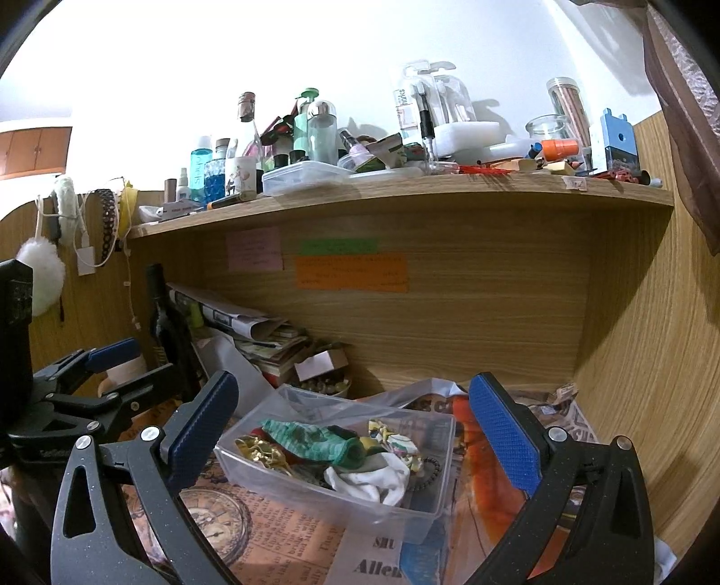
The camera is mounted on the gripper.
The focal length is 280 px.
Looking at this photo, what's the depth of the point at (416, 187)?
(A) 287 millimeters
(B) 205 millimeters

(B)

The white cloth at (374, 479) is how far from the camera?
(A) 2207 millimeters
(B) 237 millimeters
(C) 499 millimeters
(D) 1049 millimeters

(B)

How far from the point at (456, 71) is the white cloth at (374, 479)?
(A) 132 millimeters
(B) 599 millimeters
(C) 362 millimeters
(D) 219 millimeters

(B)

